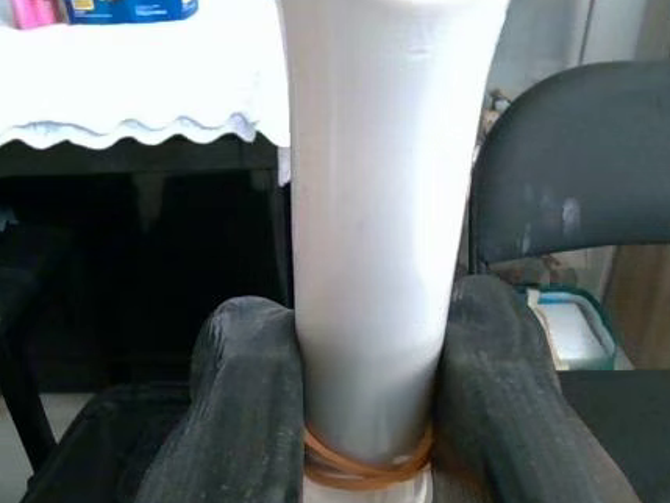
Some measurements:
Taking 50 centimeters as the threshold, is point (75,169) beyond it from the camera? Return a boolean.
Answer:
True
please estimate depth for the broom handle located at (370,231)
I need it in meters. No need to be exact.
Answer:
0.07 meters
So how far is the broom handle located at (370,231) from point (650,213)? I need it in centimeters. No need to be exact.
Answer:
65 centimeters
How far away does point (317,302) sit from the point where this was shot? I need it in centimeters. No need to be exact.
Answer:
8 centimeters
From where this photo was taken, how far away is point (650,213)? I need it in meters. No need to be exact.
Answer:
0.64 meters
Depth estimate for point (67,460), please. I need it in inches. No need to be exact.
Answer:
33 inches
